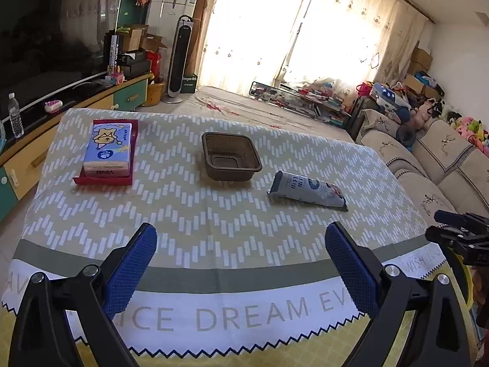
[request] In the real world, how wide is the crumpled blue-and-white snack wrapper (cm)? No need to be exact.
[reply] 3
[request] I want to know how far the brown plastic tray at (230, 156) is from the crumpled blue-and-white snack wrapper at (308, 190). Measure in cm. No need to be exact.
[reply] 11
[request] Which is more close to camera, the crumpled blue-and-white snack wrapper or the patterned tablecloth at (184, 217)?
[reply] patterned tablecloth
